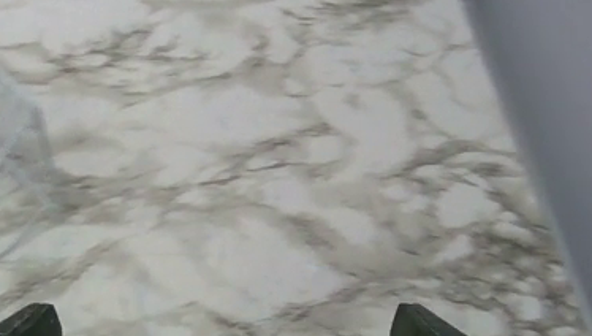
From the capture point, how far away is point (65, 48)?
58.2 centimetres

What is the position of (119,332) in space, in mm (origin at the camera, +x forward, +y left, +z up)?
(465, 124, -114)

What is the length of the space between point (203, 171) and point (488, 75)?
295 millimetres

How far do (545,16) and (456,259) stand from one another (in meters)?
0.26

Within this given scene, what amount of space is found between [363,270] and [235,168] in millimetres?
130

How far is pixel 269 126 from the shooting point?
1.918ft

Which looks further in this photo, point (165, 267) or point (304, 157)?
point (304, 157)

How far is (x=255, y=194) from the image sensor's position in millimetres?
547

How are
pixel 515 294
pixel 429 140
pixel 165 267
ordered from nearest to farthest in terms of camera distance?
pixel 165 267 < pixel 515 294 < pixel 429 140

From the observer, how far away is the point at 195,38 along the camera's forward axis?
61.7 centimetres

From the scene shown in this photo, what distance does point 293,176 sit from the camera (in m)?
0.56

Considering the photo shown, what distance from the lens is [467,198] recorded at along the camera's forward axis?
58.8 cm

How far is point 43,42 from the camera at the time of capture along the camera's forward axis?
0.58 m

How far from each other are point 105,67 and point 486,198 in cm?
34.1

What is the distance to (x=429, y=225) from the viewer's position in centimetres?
56.6

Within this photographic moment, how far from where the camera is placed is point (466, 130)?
62.7cm

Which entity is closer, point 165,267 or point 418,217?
point 165,267

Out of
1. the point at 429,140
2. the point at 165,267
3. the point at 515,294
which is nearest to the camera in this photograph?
the point at 165,267

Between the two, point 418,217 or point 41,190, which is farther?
point 418,217

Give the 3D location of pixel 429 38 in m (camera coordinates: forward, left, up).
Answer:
(0.677, -0.126, 0.121)

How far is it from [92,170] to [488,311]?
32.6 cm

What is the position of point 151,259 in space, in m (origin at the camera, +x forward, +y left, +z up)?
(0.499, 0.107, -0.067)

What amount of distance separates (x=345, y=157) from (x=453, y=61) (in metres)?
0.16
